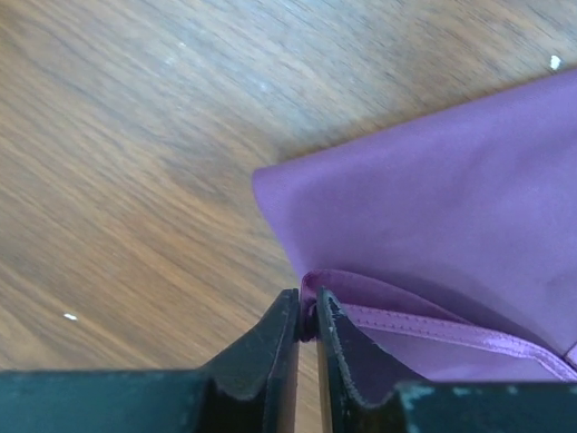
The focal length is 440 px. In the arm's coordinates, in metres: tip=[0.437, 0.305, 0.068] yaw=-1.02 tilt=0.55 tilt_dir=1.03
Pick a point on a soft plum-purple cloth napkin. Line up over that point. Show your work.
Soft plum-purple cloth napkin: pixel (481, 233)
Spot straight below the gripper: (335, 246)
Offset right in the image ≈ 0.058 m
Offset up in the image ≈ 0.011 m
Image right, in the arm's axes = (cos(yaw), sin(yaw)) = (cos(-1.02), sin(-1.02)) = (0.523, -0.852)
Image up, in the arm's axes = (-sin(yaw), cos(yaw)) = (0.852, 0.523)
Move = offset right · image right + offset up · image up = 0.058 · (0.523, -0.852) + 0.011 · (0.852, 0.523) = (0.040, -0.044) m
Target = tip + move = (0.437, 0.305) + (0.040, -0.044) = (0.477, 0.261) m
Length of the move = √(0.040² + (-0.044)²) = 0.059 m
Lined up already (within 0.02 m)? 0.059 ≥ 0.02, so no
